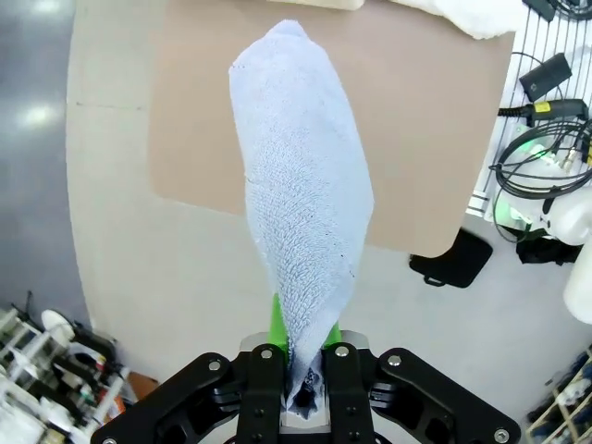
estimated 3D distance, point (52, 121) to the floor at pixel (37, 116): 15 cm
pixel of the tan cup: not in this picture
